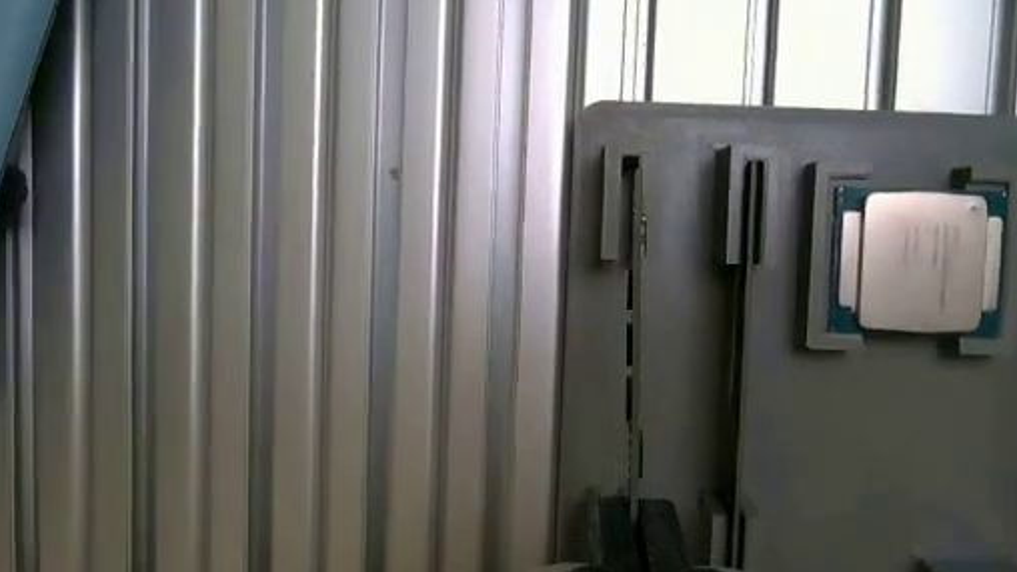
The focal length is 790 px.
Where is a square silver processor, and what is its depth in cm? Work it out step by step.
Pixel: (921, 271)
Endpoints: (922, 193), (922, 333)
Apparent size = 333 − 193 = 140 px
Physical size ≈ 4.2 cm
Distance from the camera = focal length × physical size / apparent size = 790 × 4.2 / 140 = 23.7 cm
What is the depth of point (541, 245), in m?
0.258
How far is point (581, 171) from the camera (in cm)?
25.2
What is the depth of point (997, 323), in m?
0.240
